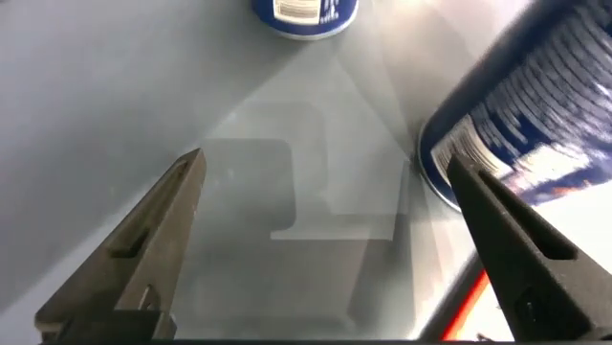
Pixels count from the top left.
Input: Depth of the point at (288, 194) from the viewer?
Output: ~0.151 meters
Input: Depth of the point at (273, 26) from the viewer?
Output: ~0.176 meters
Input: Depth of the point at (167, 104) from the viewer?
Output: ~0.168 meters
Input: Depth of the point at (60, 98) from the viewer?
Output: ~0.169 meters
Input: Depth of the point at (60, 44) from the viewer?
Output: ~0.181 meters
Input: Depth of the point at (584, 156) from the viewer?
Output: ~0.093 meters
